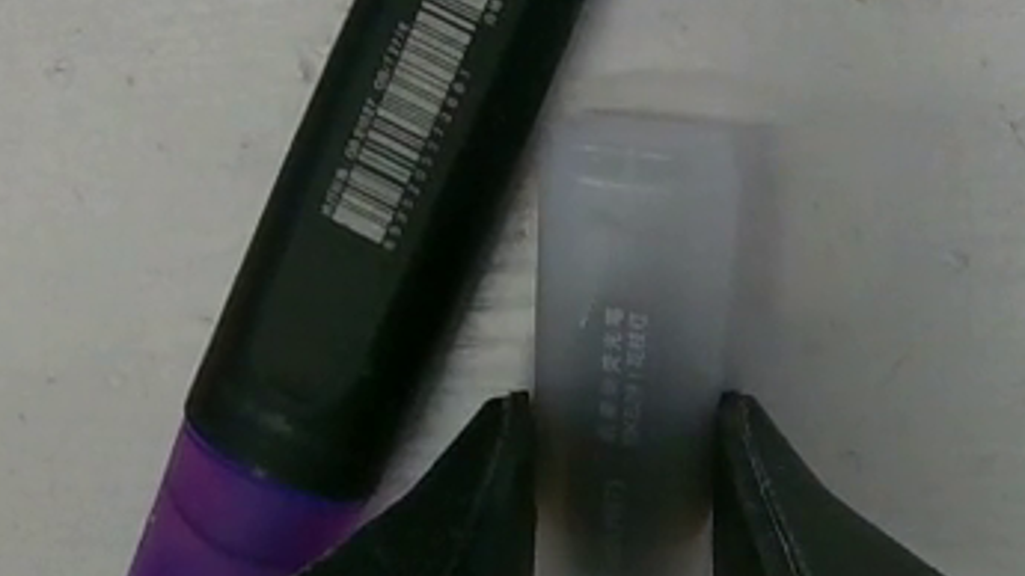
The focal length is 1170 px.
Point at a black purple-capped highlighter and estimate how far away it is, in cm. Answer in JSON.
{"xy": [444, 60], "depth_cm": 13.1}
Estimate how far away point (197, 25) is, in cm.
14.8
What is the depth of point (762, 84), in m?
0.138
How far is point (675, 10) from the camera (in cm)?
13.7
